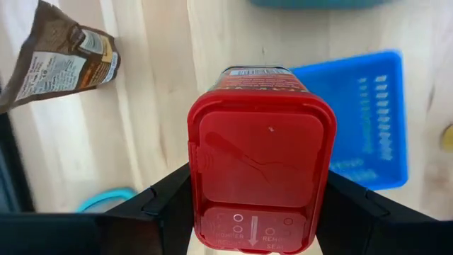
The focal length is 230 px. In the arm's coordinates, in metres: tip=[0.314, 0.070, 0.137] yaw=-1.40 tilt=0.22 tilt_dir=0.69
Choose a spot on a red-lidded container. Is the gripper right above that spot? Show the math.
Red-lidded container: at (261, 180)
Where the gripper would land: (249, 169)
Offset right in the picture ≈ 0.005 m
Offset up in the picture ≈ 0.007 m (measured parallel to the ground, though from here the point appears below the landing spot)
Picture right, in the arm's axes = (cos(yaw), sin(yaw)) = (cos(-1.40), sin(-1.40)) = (0.170, -0.985)
Picture up, in the arm's axes = (-sin(yaw), cos(yaw)) = (0.985, 0.170)
Move = offset right × picture right + offset up × picture up = 0.005 × (0.170, -0.985) + 0.007 × (0.985, 0.170) = (0.008, -0.004) m
Goal = tip + move = (0.314, 0.070) + (0.008, -0.004) = (0.322, 0.066) m
Length of the move = √(0.008² + (-0.004)²) = 0.009 m
Lined up (within 0.02 m)? 0.009 < 0.02, so yes
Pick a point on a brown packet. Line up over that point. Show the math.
Brown packet: at (60, 55)
Where the gripper would land: (249, 169)
Offset right in the picture ≈ -0.152 m
Offset up in the picture ≈ 0.068 m
Picture right, in the arm's axes = (cos(yaw), sin(yaw)) = (cos(-1.40), sin(-1.40)) = (0.170, -0.985)
Picture up, in the arm's axes = (-sin(yaw), cos(yaw)) = (0.985, 0.170)
Move = offset right × picture right + offset up × picture up = -0.152 × (0.170, -0.985) + 0.068 × (0.985, 0.170) = (0.041, 0.161) m
Goal = tip + move = (0.314, 0.070) + (0.041, 0.161) = (0.355, 0.231) m
Length of the move = √(0.041² + 0.161²) = 0.166 m
Lined up already (within 0.02 m)? 0.166 ≥ 0.02, so no
